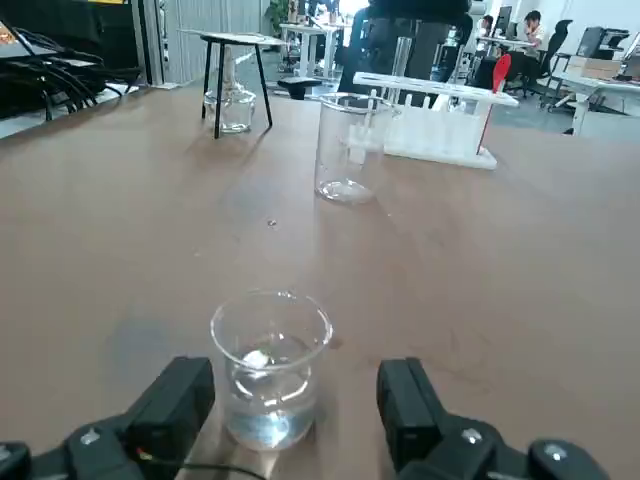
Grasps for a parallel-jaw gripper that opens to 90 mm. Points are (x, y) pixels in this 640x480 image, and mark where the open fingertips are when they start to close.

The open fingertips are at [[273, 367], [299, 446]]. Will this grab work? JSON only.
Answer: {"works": true}

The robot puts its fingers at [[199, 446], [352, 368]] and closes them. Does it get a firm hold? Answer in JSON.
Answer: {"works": true}

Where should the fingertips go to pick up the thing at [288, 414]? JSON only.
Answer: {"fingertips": [[192, 402], [344, 378]]}

